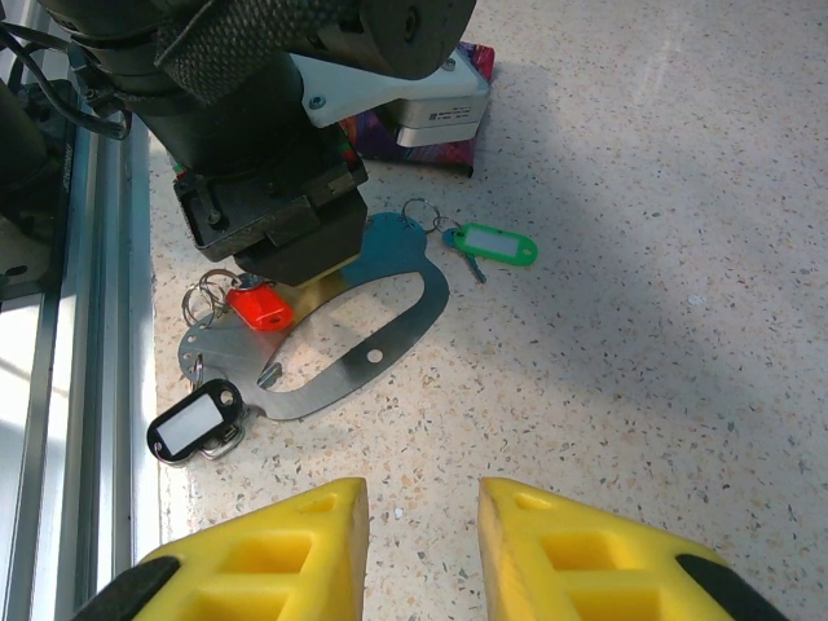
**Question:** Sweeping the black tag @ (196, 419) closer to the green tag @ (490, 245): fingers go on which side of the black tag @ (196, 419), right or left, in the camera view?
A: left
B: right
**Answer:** A

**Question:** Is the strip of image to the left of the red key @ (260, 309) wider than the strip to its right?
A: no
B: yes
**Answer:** A

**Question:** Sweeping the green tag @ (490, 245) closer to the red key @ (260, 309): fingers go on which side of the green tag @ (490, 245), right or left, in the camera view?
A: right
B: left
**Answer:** A

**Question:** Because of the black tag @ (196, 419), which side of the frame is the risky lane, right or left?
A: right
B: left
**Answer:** B

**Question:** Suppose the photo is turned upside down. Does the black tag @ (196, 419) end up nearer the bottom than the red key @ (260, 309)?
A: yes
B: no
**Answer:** B

